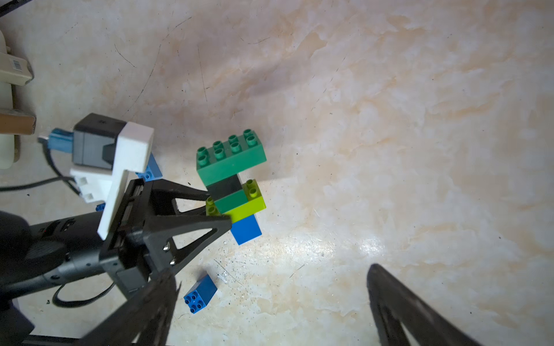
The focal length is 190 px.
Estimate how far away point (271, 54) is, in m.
0.299
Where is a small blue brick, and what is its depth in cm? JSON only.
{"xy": [200, 293], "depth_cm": 32.7}
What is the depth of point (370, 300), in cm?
9.5
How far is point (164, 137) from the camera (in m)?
0.356
